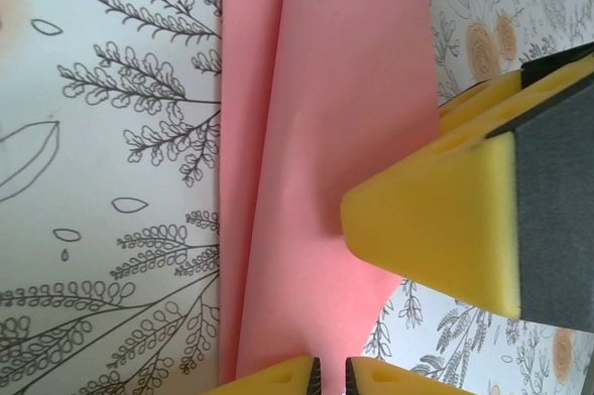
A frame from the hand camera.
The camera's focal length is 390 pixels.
How far are the tips of the gripper jaws from the pink paper seen at column 353, row 101?
6.7cm
